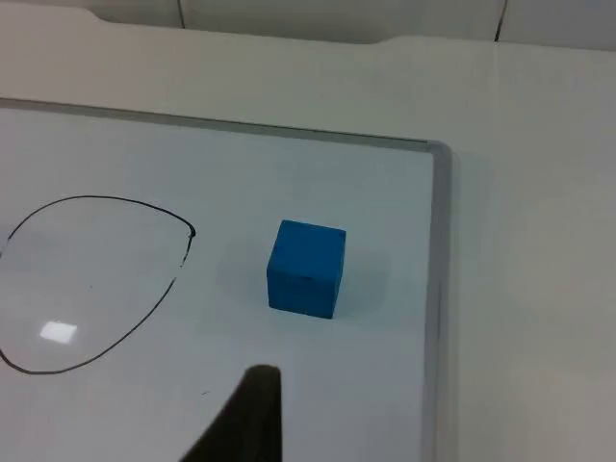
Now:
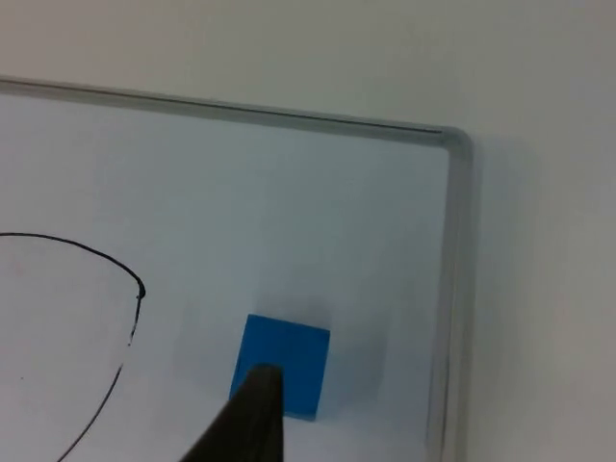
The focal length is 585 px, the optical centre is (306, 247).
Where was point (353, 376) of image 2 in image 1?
[364, 290]
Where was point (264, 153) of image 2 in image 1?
[290, 152]
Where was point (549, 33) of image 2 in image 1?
[502, 92]
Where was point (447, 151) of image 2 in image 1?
[431, 155]
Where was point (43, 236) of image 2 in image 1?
[115, 197]
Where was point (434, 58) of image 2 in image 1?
[418, 103]
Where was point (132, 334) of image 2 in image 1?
[184, 259]
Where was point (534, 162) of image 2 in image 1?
[499, 163]
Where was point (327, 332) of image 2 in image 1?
[345, 231]
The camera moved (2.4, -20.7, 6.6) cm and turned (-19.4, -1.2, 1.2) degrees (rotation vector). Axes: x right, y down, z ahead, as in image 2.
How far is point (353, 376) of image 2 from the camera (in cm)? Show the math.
Match in image 1: (364, 290)
Lens distortion: small
Corrected for the turn = (364, 290) rotated by (19.4, 1.2, -1.2) degrees = (377, 87)
Shift in y = 87 - 376 = -289 px
Pixels from centre = 87 - 247 = -160 px
Depth = (focal length * move down - pixels from centre * move ahead) / shift = (585 * (-20.7) - (-160) * 6.6) / (-289) = (-12109.5 - (-1056)) / (-289) = -11053.5 / (-289) = 38.2 cm
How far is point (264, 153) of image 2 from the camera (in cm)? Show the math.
Match in image 1: (290, 152)
Lens distortion: small
Corrected for the turn = (290, 152) rotated by (19.4, 1.2, -1.2) degrees = (297, -72)
Shift in y = -72 - 153 = -225 px
Pixels from centre = -72 - 247 = -319 px
Depth = (focal length * move down - pixels from centre * move ahead) / shift = (585 * (-20.7) - (-319) * 6.6) / (-225) = (-12109.5 - (-2105.4)) / (-225) = -10004.1 / (-225) = 44.5 cm
